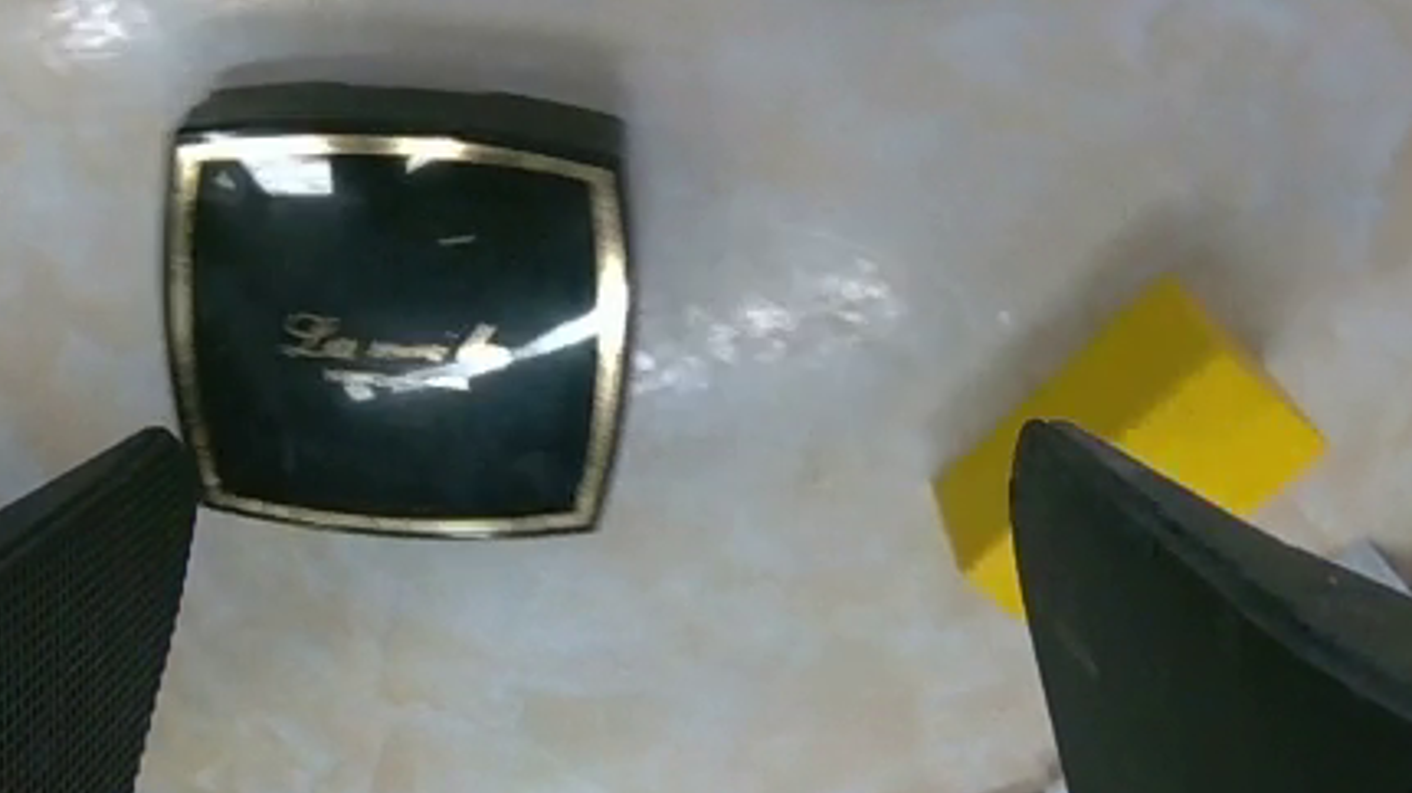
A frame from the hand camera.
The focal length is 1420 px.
> need width of the black compact located at (x=398, y=303)
Use mm. Return JSON.
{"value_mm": 65}
